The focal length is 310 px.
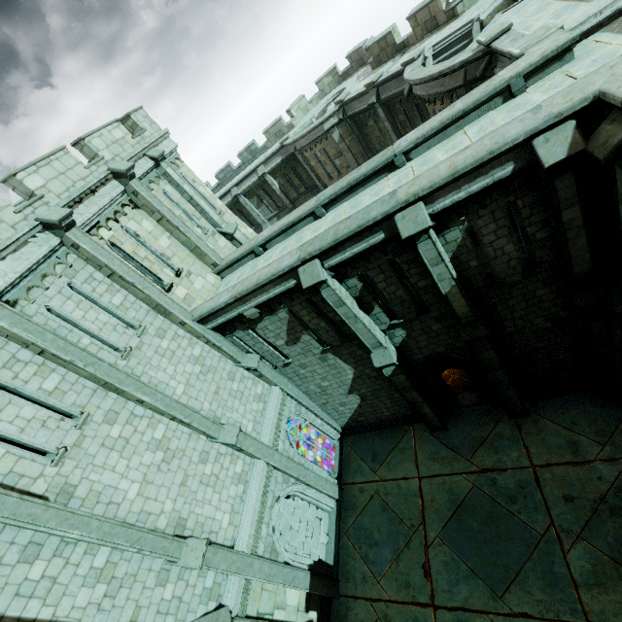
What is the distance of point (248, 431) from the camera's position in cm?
1233

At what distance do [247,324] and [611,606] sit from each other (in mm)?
13525

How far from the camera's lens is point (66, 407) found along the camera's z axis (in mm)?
8258

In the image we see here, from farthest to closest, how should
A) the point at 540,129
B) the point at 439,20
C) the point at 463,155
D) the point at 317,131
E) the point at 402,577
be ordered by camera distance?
1. the point at 317,131
2. the point at 439,20
3. the point at 402,577
4. the point at 463,155
5. the point at 540,129

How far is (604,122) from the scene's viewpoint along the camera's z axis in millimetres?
5707

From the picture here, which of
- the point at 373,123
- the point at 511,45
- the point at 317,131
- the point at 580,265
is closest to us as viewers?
the point at 580,265

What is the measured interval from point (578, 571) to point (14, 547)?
14628mm

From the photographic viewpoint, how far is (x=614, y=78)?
5.62 meters

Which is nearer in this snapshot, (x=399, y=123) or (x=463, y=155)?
(x=463, y=155)

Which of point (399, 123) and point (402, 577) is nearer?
point (402, 577)

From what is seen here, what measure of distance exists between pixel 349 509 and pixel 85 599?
1028 cm

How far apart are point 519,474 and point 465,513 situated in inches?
96.5

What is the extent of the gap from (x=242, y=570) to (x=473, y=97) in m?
15.6

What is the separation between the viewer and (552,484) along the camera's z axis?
1061 cm

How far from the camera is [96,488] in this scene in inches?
319

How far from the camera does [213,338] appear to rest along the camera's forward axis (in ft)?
40.6

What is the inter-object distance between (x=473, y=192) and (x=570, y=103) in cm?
215

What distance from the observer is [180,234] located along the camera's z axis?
13.2 metres

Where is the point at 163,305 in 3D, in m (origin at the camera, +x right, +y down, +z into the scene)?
(-5.25, -0.19, 11.09)

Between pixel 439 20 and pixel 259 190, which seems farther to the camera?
pixel 259 190

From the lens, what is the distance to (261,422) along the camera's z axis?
13023 mm

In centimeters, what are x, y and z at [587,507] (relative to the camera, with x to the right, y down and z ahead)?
(870, 619, 978)

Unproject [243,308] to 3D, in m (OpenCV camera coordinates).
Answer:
(-2.44, -0.09, 11.23)
